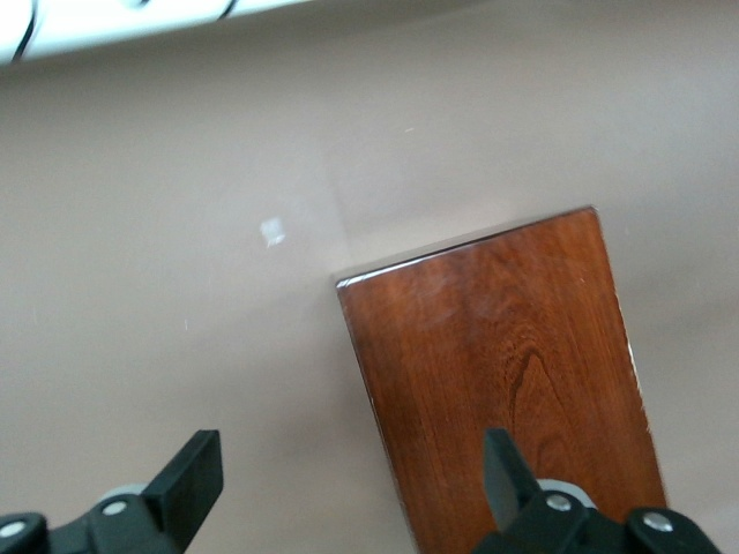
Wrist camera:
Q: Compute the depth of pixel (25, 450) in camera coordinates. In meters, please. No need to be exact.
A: Roughly 0.56 m from the viewpoint.
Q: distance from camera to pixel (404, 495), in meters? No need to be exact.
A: It's about 0.41 m away.
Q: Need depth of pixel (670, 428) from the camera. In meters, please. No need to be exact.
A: About 0.67 m from the camera.
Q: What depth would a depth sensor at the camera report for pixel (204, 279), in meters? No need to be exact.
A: 0.58 m from the camera.
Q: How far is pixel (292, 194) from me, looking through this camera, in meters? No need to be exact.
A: Roughly 0.59 m from the viewpoint.
